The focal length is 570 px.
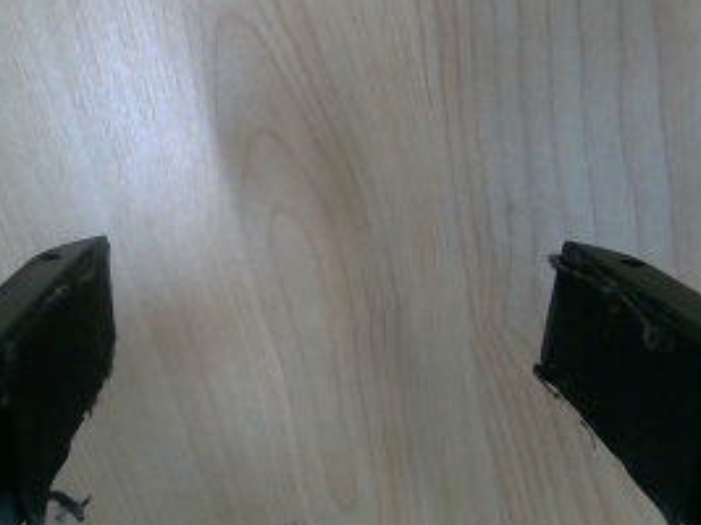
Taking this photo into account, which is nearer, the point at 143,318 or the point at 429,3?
the point at 429,3

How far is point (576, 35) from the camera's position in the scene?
147mm

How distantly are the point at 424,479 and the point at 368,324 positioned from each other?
0.059m

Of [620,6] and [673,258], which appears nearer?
[620,6]

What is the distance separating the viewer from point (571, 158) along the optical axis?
0.157m

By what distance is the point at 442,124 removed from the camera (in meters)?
0.151

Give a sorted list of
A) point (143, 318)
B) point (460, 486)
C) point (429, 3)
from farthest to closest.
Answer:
1. point (460, 486)
2. point (143, 318)
3. point (429, 3)

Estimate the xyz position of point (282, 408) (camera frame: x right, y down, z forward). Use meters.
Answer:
(-0.022, 0.045, 0.177)

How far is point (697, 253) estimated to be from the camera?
6.68 inches

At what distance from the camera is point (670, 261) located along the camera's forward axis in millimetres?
170

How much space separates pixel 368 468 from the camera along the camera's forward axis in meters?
0.187

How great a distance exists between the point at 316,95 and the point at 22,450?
4.29 inches

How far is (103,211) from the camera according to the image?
151 mm

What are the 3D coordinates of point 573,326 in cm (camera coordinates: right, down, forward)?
(3.5, 1.0, 9.8)

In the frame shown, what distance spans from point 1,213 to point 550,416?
17.3 cm

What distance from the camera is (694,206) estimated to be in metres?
0.165

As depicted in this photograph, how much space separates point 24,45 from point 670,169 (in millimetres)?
171

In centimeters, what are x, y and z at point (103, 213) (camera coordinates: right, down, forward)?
(-6.9, -1.3, 15.1)

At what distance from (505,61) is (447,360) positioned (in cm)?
8.5

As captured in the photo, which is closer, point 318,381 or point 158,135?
point 158,135

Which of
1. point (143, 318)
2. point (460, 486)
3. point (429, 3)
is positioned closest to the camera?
point (429, 3)

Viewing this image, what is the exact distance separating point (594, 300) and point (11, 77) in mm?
143

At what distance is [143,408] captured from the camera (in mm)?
173
